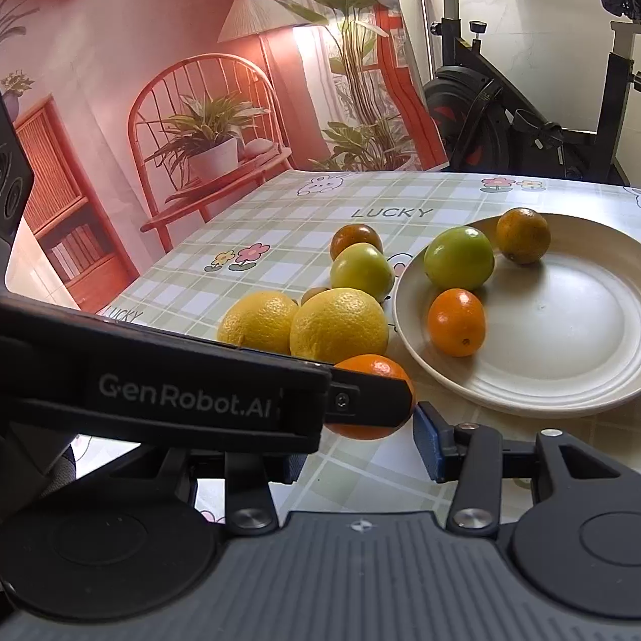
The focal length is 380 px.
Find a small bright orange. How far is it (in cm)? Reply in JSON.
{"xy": [455, 322], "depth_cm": 20.1}
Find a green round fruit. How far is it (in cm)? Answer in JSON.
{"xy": [458, 260], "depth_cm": 23.9}
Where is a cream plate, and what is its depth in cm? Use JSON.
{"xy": [587, 326], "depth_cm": 20.5}
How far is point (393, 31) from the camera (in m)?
0.921
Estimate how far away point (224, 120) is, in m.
0.798
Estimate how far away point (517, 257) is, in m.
0.254
